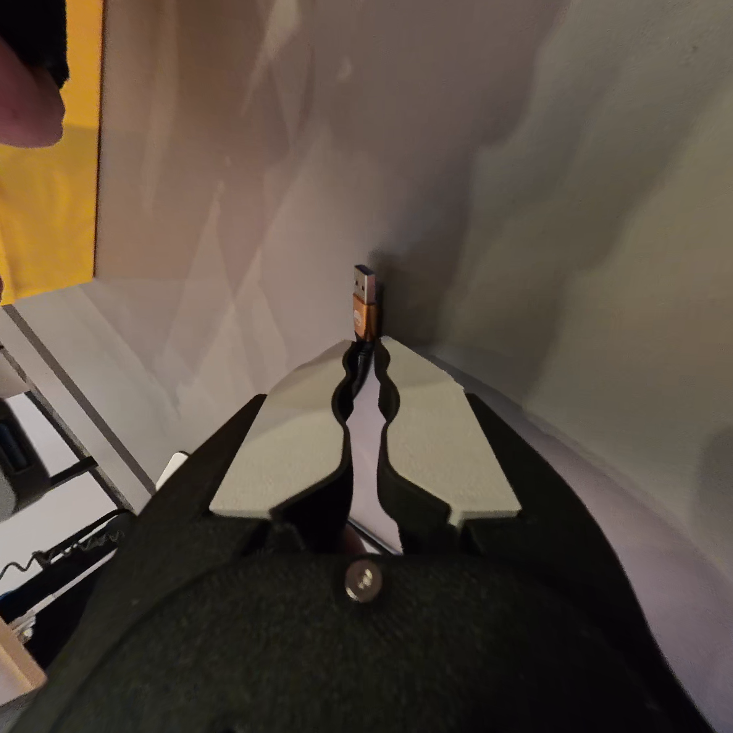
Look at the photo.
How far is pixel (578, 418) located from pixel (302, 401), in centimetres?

10 cm

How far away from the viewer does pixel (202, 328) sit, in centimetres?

21 cm

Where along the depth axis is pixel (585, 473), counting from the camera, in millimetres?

121 mm

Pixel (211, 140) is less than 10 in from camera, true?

Yes

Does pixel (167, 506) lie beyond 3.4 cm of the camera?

Yes

